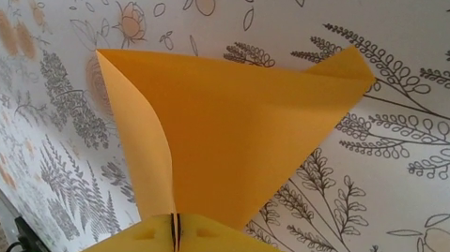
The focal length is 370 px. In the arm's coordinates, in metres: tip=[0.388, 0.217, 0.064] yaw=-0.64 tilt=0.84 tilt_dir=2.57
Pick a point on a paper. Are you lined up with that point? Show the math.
Paper: pixel (217, 131)
Spot straight below the gripper: (265, 165)
Error right in the picture ≈ -0.013 m
Error up in the picture ≈ 0.012 m
Picture right, in the arm's axes = (cos(yaw), sin(yaw)) = (cos(-0.64), sin(-0.64)) = (0.802, -0.597)
Picture up, in the arm's axes = (-sin(yaw), cos(yaw)) = (0.597, 0.802)
Move = error right × picture right + error up × picture up = -0.013 × (0.802, -0.597) + 0.012 × (0.597, 0.802) = (-0.003, 0.017) m
Target = tip + move = (0.388, 0.217) + (-0.003, 0.017) = (0.385, 0.234) m
Length of the move = √((-0.003)² + 0.017²) = 0.017 m
Lined up (within 0.02 m)? 0.017 < 0.02, so yes
